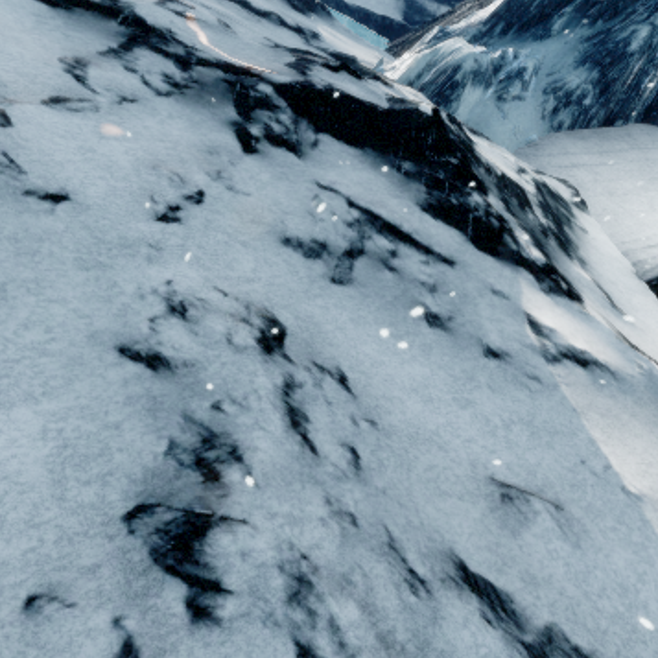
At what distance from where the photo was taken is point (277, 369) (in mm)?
4709

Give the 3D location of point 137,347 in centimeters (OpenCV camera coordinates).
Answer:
(-140, 13, 409)

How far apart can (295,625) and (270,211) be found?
487cm

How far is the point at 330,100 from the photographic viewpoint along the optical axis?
9.70 meters

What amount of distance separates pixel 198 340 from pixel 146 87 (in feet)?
15.9

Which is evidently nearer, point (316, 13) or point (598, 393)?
point (598, 393)

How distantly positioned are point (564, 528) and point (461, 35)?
64.6 ft

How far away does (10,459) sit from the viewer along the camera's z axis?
3.02m

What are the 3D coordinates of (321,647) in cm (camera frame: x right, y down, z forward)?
(-6, 162, 300)

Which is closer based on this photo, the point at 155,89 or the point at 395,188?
the point at 155,89

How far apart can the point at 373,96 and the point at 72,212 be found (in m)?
7.50

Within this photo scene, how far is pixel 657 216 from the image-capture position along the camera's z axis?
16547mm

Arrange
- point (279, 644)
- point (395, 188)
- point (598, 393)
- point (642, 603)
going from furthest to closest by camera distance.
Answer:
point (395, 188) > point (598, 393) > point (642, 603) > point (279, 644)

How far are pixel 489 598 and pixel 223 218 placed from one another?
4.26 metres

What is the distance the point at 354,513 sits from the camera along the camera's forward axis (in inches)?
154

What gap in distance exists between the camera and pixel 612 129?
19619 millimetres

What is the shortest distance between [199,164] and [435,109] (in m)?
5.90

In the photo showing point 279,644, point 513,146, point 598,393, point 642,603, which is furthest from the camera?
point 513,146

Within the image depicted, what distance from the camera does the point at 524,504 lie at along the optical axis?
17.1 ft

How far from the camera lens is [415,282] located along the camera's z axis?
7485mm

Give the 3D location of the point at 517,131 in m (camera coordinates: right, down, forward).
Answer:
(5.27, -5.73, 18.32)

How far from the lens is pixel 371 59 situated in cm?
2184

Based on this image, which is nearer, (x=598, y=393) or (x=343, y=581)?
(x=343, y=581)
